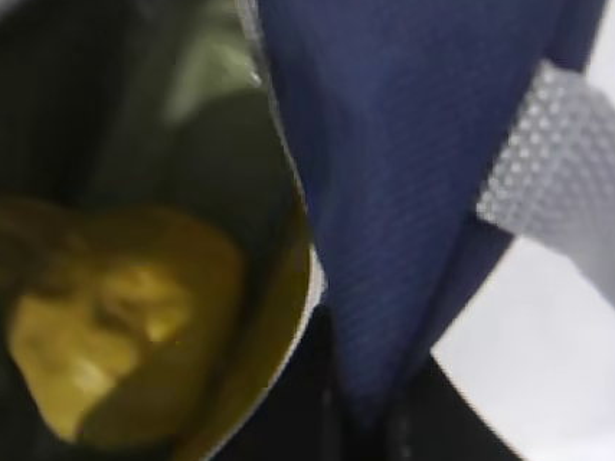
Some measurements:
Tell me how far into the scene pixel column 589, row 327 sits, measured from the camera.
approximately 31 centimeters

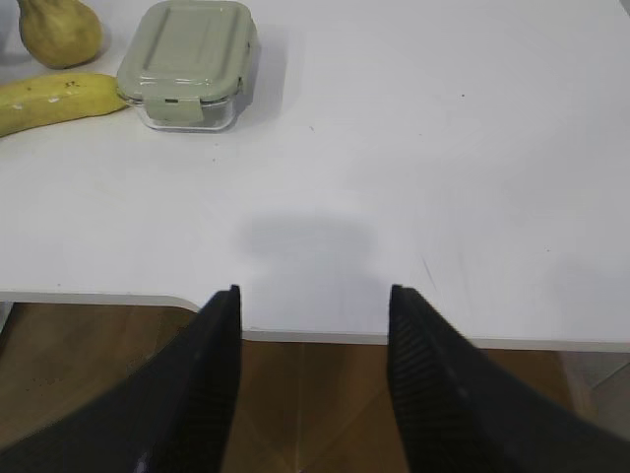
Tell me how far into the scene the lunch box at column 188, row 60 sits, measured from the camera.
approximately 39 centimeters

